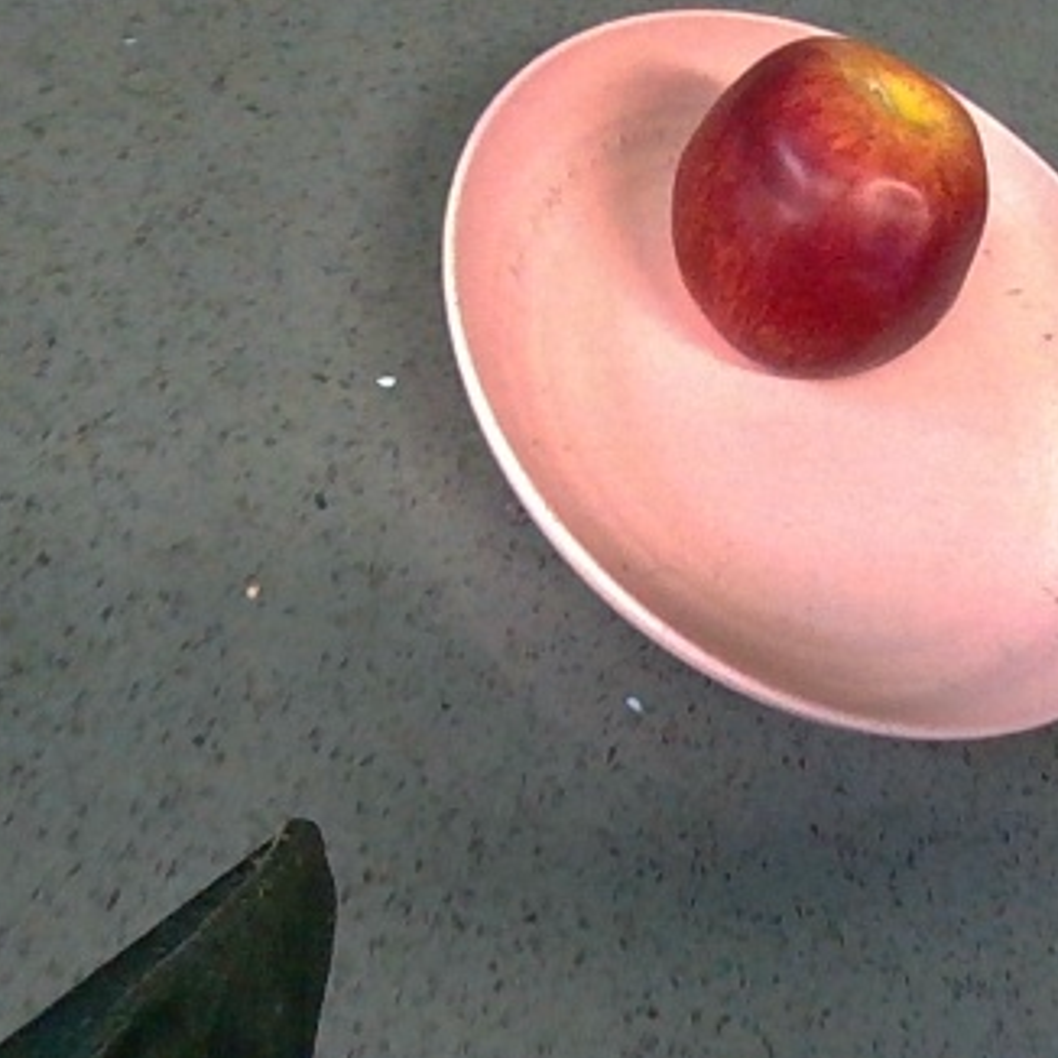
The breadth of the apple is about 8 cm.
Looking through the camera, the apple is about 30 cm away.
